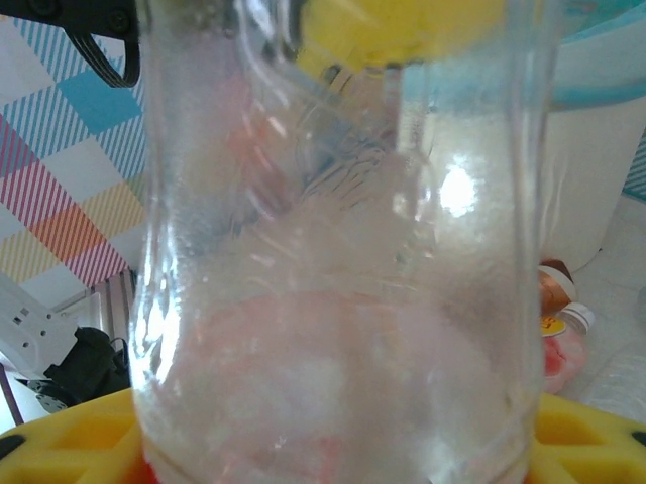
camera depth of the surface at (34, 377) (inches) ... 16.4
the surface at (39, 293) vs the surface at (626, 209) nearer camera ... surface at (626, 209)
nearer the camera, the surface at (60, 140) or the surface at (643, 351) ... surface at (643, 351)
est. distance the surface at (643, 351) to the surface at (60, 140) (inches) ... 32.2
